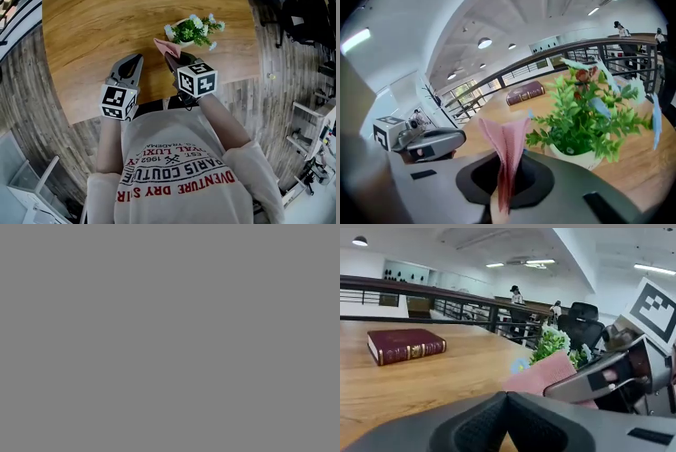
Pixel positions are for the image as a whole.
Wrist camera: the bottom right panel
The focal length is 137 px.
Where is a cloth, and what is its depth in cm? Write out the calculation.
Location: (540, 376)
Endpoints: (531, 365), (544, 389)
Span in the image = sqrt((544 - 531)**2 + (389 - 365)**2) = 27 px
Real span ~ 3.4 cm
Distance = focal length * real span / span in the image = 137 * 3.4 / 27 = 17.3 cm
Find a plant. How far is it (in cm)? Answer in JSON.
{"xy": [554, 343], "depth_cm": 23.6}
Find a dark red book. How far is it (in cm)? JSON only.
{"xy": [405, 345], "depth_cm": 33.1}
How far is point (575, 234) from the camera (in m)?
2.159
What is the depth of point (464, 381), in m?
0.321
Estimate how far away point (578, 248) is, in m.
2.349
